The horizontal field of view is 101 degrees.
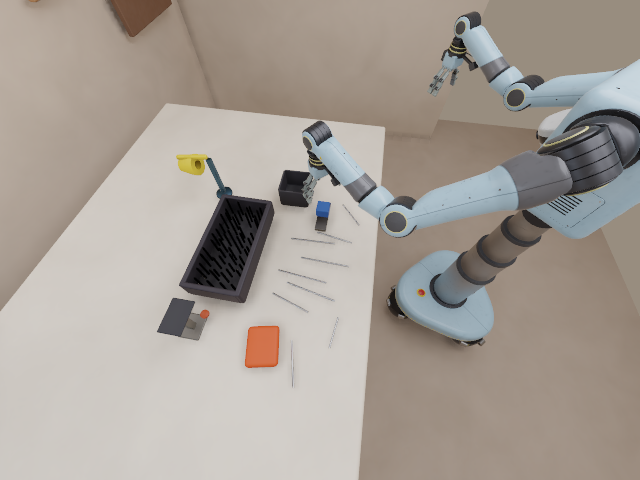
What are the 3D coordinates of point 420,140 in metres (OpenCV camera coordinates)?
(0.926, -0.916, 2.419)

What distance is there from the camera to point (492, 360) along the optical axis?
58.04 inches

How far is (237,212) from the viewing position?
1.045m

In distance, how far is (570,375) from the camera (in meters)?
1.436

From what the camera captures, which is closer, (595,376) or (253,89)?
(595,376)

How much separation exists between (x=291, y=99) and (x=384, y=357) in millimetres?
2176

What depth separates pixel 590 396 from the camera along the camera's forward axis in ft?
4.544

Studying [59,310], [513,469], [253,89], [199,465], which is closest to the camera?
[199,465]

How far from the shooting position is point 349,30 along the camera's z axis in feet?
5.970

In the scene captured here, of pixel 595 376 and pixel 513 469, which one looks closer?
pixel 513 469

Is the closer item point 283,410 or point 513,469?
point 283,410

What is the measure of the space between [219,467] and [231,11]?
2.510 m

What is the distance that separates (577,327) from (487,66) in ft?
5.279

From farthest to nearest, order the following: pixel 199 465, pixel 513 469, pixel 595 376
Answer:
1. pixel 595 376
2. pixel 513 469
3. pixel 199 465

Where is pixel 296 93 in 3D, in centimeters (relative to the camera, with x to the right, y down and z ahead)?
(-20.3, -126.7, 227.2)

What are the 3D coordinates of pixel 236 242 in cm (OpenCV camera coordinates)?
(-31.0, 0.9, 97.5)

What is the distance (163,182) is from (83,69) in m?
0.780

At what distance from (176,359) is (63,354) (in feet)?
1.157

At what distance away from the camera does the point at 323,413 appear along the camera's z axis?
731mm

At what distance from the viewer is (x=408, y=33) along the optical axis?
1776 millimetres

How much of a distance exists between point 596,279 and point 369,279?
181.9 centimetres

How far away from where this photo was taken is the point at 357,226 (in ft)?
3.440

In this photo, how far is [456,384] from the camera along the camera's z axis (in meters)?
1.414
